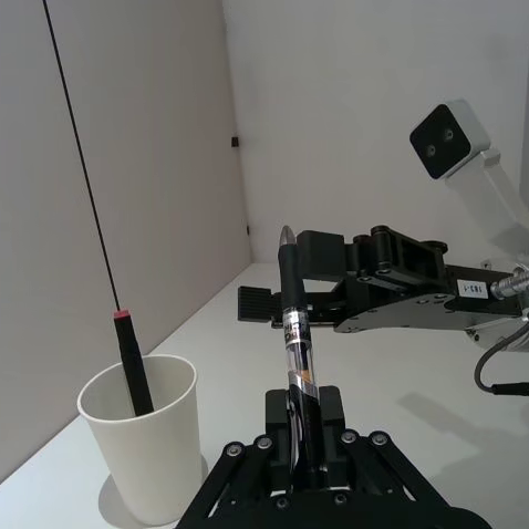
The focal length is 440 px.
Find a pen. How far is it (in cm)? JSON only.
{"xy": [304, 410], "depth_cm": 15.6}
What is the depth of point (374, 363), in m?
0.560
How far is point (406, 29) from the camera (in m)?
0.697
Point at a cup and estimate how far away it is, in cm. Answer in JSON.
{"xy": [149, 450], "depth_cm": 30.8}
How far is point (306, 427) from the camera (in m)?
0.154
